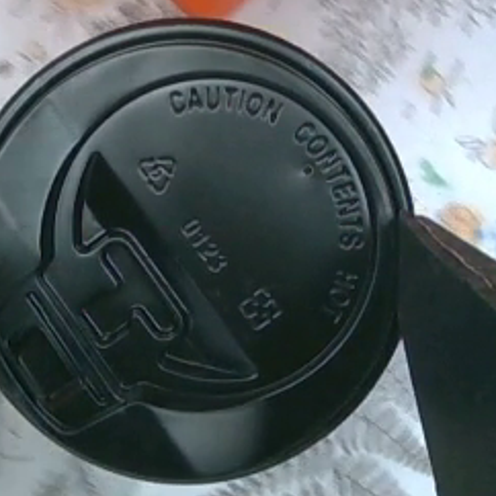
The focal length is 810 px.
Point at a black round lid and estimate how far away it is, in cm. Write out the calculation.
Position in the image: (185, 193)
Endpoints: (186, 21), (186, 480)
Apparent size = 480 − 21 = 459 px
Actual size ≈ 8.2 cm
Depth = focal length × actual size / apparent size = 810 × 8.2 / 459 = 14.5 cm
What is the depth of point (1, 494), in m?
0.305
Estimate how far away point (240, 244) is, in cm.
14.4
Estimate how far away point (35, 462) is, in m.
0.305
